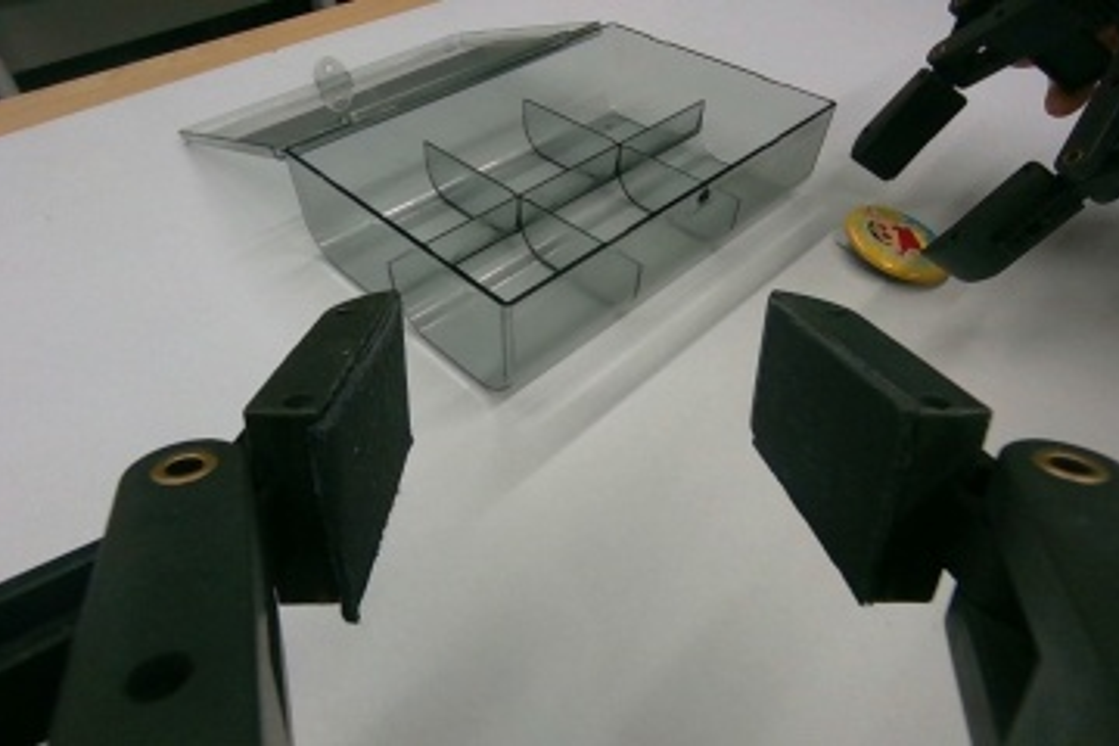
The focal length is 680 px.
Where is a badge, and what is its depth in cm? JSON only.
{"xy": [899, 244], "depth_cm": 26.7}
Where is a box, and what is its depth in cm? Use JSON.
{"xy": [561, 188], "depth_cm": 27.4}
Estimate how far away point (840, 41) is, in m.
0.437
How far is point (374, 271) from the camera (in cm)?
24.2
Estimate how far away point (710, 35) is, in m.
0.443
